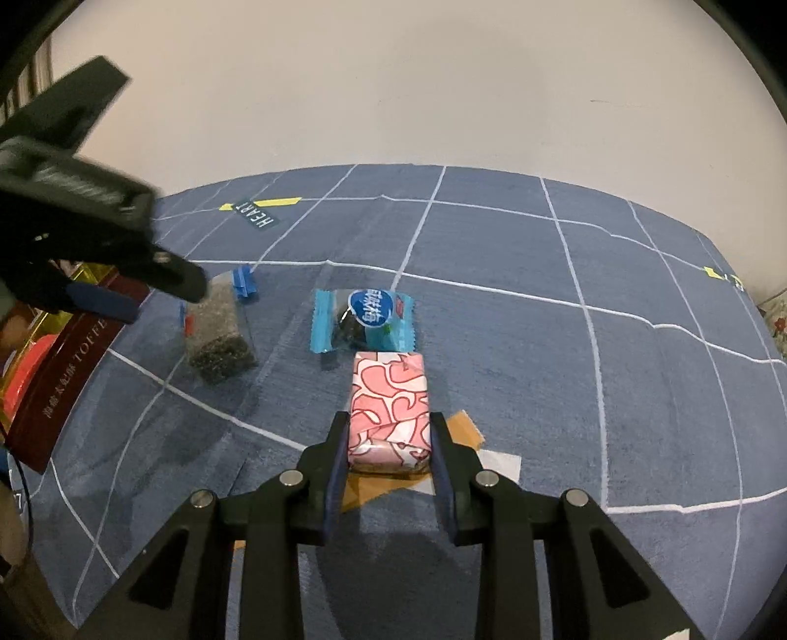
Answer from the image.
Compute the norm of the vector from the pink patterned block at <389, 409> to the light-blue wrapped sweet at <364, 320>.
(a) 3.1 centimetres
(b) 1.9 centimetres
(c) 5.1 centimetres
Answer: (c) 5.1 centimetres
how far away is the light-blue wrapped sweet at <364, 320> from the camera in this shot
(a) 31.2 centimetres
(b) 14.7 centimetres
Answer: (b) 14.7 centimetres
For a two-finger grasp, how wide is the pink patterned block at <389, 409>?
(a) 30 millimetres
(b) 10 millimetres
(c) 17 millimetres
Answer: (a) 30 millimetres
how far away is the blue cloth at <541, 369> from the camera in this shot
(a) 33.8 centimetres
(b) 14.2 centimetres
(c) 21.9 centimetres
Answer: (b) 14.2 centimetres
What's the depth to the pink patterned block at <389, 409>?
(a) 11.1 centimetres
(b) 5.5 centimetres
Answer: (a) 11.1 centimetres
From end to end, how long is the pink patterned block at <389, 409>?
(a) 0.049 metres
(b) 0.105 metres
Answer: (a) 0.049 metres
